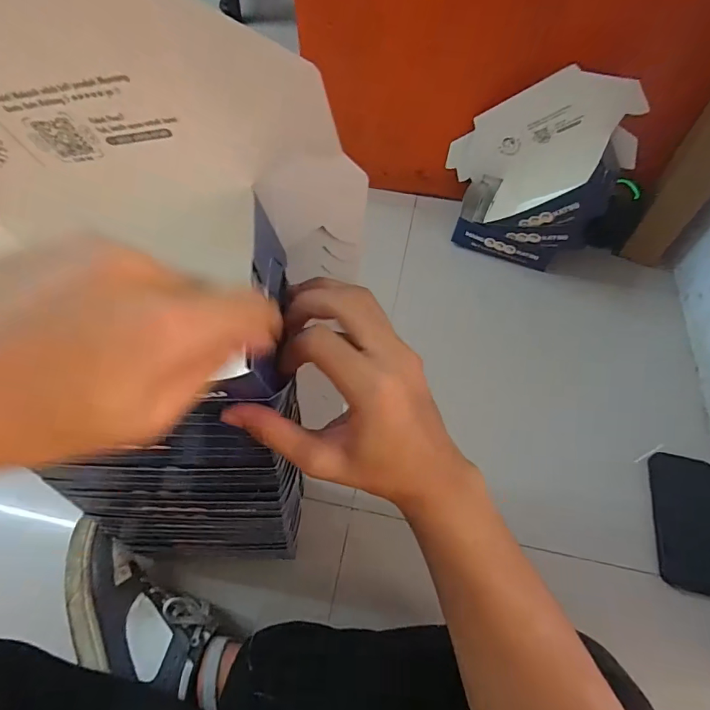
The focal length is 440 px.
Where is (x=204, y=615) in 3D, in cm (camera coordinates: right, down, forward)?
(-15.9, 27.5, 46.7)

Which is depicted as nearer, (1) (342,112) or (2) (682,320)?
(2) (682,320)

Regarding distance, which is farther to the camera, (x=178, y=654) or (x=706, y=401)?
(x=706, y=401)

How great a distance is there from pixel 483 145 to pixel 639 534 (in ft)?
2.147

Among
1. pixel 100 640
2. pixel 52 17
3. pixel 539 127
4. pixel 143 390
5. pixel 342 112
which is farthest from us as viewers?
pixel 342 112

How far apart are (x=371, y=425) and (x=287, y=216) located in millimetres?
146

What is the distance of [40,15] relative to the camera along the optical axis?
0.179 metres

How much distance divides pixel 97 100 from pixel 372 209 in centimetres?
73.7

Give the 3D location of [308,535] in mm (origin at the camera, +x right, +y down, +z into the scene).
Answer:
(-59, 229, 561)

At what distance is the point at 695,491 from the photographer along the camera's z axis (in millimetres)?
562

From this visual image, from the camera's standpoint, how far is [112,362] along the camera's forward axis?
0.136 metres

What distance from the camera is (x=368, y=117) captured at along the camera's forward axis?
2.937ft

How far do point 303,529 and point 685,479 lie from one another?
0.499 m

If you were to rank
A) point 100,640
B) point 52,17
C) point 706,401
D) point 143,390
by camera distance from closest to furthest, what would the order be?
point 143,390 → point 52,17 → point 100,640 → point 706,401

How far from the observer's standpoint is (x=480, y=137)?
0.775m

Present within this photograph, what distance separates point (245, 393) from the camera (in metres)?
0.239

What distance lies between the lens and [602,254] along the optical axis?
2.758ft

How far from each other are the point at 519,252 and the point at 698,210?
28.6 cm

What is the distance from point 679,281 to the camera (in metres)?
0.783

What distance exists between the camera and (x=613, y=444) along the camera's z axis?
661mm

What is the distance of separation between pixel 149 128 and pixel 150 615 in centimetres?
45.7

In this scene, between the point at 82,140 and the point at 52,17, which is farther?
the point at 82,140

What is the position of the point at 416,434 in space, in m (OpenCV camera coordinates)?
(0.033, 0.043, 0.235)
